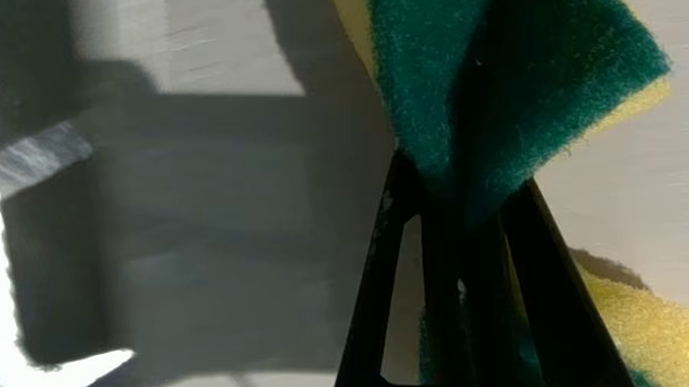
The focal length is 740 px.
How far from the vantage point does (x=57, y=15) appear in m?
0.363

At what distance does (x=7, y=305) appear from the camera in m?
0.365

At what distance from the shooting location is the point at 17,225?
0.363 meters

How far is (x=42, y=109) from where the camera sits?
363 millimetres
